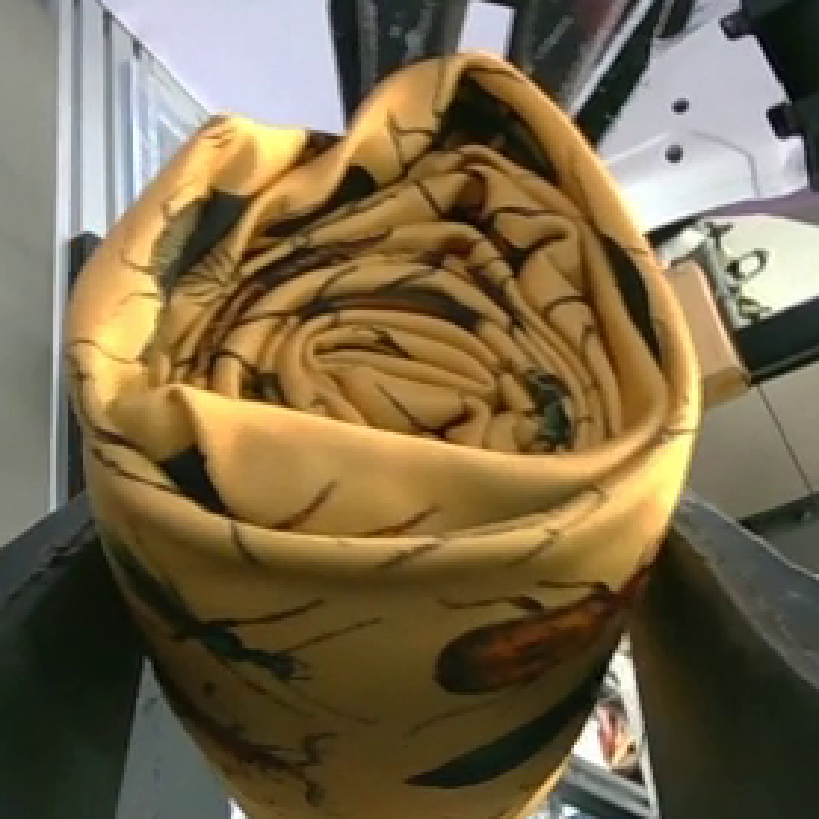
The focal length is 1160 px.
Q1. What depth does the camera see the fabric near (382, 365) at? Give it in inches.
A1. 4.5 inches

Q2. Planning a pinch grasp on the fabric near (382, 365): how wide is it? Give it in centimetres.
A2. 5.5 centimetres

